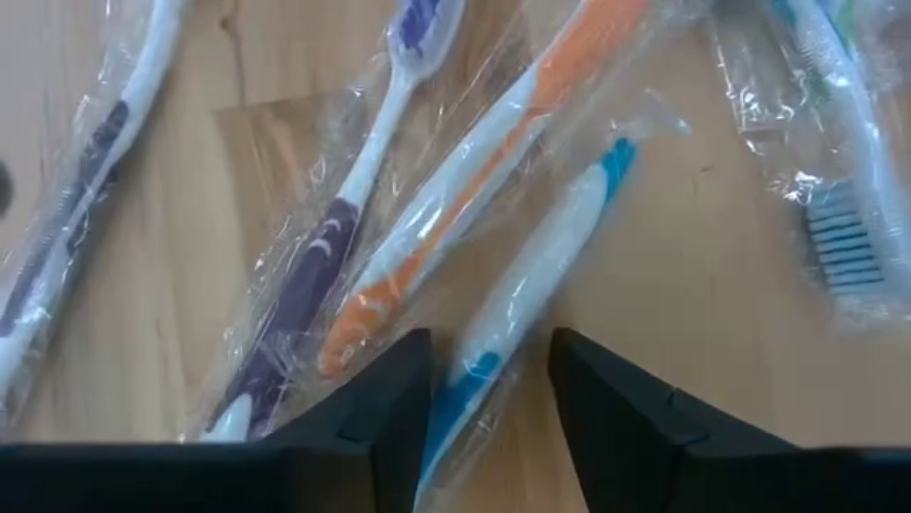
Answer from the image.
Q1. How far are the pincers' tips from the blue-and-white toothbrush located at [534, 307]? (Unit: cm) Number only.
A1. 1.2

